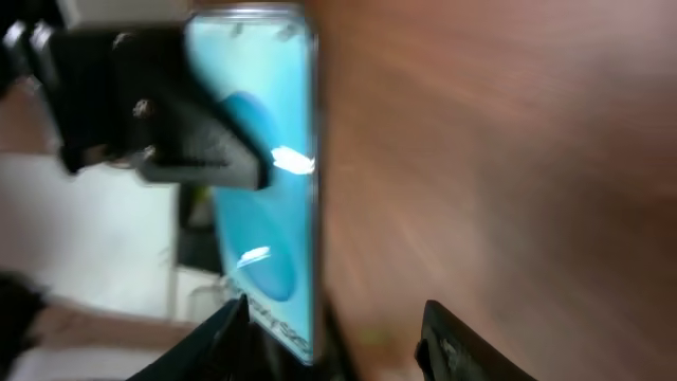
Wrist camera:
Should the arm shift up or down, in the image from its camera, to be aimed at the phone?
Up
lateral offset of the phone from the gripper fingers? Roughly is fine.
0.03 m left
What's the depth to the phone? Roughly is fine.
0.12 m
